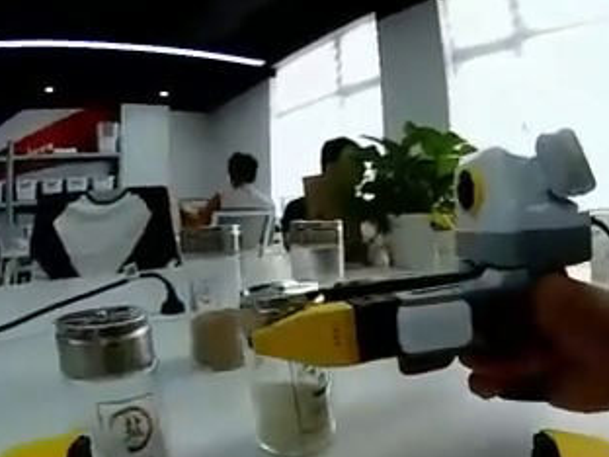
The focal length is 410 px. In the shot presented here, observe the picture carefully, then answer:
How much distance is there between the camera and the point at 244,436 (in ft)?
0.710

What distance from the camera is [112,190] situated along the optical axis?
118.5 cm

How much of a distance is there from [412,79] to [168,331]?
2.868m

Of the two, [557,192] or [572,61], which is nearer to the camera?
[557,192]

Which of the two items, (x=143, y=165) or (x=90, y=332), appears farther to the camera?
(x=143, y=165)

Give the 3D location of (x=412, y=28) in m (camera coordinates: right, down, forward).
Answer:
(0.813, -1.549, 2.816)

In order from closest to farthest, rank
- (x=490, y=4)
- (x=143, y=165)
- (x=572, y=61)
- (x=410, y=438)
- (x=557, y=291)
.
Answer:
(x=557, y=291), (x=410, y=438), (x=572, y=61), (x=490, y=4), (x=143, y=165)

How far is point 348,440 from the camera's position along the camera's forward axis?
0.683ft

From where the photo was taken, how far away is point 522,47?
2.196 m

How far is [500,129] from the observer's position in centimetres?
238.9

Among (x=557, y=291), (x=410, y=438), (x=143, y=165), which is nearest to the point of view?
(x=557, y=291)

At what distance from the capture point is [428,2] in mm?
2673

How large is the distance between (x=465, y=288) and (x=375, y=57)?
3437 millimetres

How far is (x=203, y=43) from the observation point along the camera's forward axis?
13.355 ft

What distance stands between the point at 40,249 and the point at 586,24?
2885mm

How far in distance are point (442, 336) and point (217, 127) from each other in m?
5.592

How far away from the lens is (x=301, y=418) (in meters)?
0.189

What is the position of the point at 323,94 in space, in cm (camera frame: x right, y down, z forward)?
(17.0, -127.6, 377.5)

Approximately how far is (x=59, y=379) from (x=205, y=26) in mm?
4108

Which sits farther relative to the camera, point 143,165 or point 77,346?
point 143,165

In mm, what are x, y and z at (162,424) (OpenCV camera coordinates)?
(-63, 84, 157)

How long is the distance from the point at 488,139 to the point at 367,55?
4.593 feet

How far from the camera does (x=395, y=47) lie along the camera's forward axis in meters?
2.973
